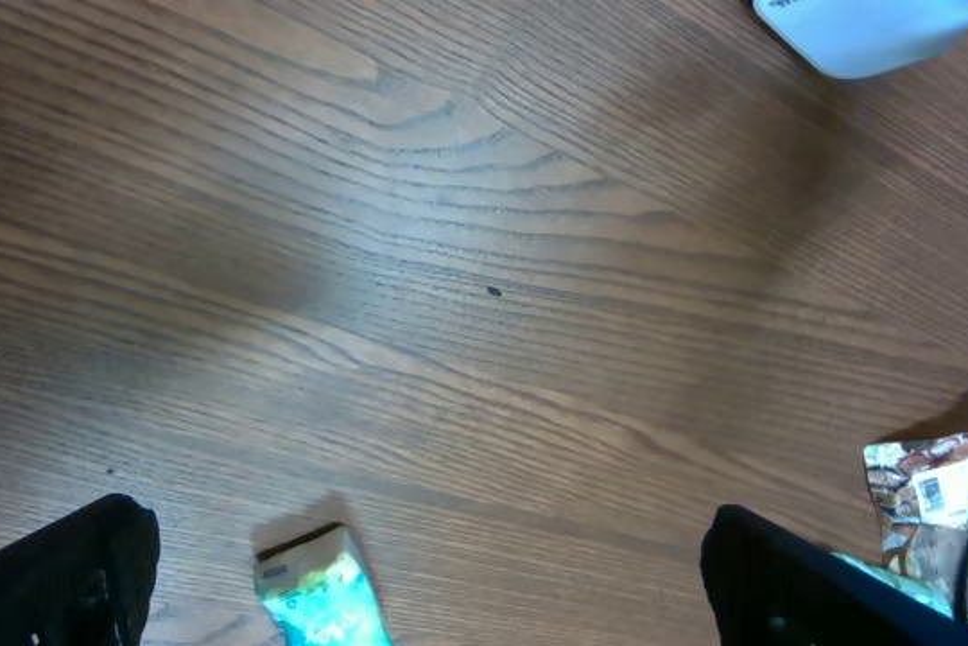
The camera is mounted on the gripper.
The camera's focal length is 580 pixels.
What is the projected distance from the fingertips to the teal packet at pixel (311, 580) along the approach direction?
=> Approximately 12.5 cm.
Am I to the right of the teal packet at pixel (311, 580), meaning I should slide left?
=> Yes.
